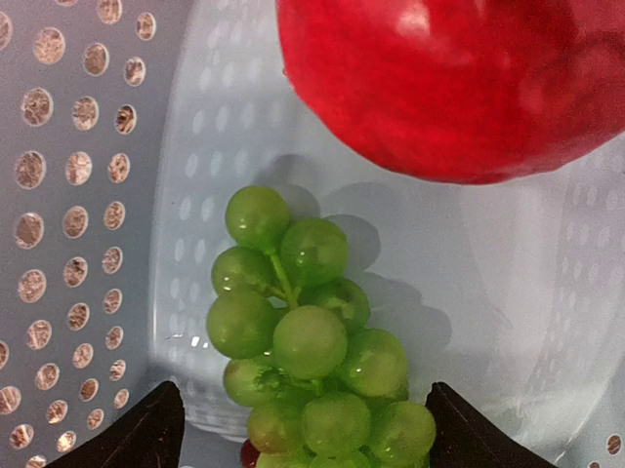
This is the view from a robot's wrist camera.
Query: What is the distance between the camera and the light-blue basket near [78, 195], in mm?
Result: 77 millimetres from the camera.
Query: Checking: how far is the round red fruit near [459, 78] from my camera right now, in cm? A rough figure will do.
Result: Depth: 4 centimetres.
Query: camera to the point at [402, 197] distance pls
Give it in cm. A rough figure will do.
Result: It's about 10 centimetres away.
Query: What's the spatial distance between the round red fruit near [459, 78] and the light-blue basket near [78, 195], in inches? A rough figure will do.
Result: About 4 inches, straight-line.
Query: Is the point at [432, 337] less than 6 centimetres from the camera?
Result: no
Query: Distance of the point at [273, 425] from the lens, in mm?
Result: It's 75 millimetres away.
